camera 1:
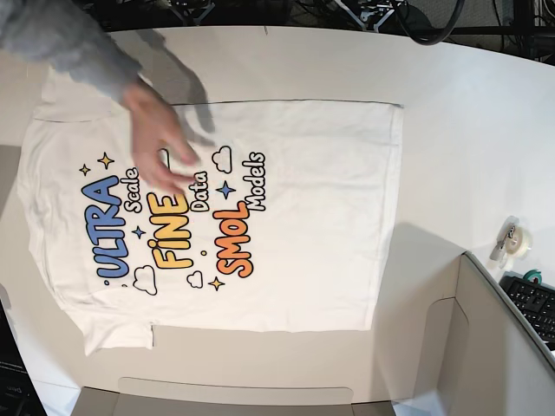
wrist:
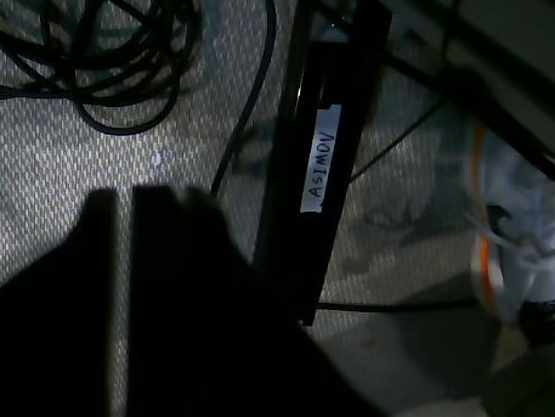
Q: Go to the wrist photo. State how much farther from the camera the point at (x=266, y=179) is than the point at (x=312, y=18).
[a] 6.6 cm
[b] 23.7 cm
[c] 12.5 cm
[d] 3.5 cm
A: c
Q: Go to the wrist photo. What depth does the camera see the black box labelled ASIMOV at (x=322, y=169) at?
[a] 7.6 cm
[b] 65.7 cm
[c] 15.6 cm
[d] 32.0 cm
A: b
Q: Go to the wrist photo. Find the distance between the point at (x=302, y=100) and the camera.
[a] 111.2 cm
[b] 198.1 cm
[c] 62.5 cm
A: c
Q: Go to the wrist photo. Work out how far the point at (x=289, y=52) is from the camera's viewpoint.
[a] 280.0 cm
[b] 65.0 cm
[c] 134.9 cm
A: b
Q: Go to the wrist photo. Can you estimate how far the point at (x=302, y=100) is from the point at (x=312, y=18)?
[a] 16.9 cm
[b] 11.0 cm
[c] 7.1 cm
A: c
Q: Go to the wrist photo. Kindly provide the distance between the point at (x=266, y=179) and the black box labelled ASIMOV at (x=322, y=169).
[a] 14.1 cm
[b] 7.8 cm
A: b
